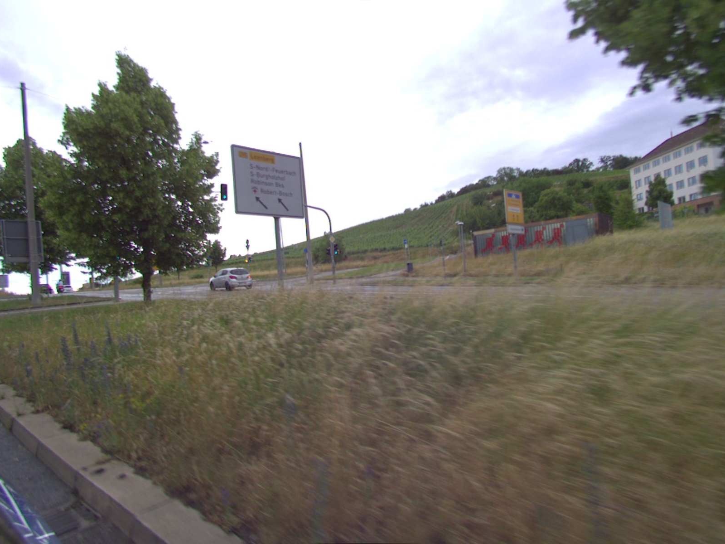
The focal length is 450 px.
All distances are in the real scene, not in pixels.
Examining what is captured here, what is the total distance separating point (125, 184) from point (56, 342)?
8.39 meters

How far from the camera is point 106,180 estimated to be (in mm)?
14143

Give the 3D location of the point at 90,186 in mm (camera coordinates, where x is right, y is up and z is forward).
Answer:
(-8541, 2613, 14309)

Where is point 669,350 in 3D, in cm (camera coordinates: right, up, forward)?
(255, -63, 372)

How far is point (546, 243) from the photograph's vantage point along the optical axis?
117ft

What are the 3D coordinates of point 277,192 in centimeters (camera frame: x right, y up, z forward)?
(-239, 216, 1276)

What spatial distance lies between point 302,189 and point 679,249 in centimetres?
2604

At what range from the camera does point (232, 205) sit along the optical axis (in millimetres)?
11440

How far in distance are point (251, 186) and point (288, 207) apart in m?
1.28

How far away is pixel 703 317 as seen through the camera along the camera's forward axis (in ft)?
13.7

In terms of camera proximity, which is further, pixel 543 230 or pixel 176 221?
pixel 543 230

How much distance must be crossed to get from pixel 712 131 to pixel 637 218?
50.3 meters

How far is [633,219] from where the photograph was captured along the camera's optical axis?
48773 millimetres

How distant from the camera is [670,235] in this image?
31106 millimetres

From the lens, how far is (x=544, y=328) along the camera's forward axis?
4609mm

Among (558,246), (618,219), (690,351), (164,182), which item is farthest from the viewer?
(618,219)

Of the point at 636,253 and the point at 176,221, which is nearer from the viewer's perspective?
the point at 176,221

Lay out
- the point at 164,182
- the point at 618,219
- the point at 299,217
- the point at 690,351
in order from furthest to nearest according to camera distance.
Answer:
the point at 618,219
the point at 164,182
the point at 299,217
the point at 690,351

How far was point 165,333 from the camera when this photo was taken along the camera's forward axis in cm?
707

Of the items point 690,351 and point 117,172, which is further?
point 117,172

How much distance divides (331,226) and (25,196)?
1911cm

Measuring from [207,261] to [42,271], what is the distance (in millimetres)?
17382

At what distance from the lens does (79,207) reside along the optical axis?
13937 mm
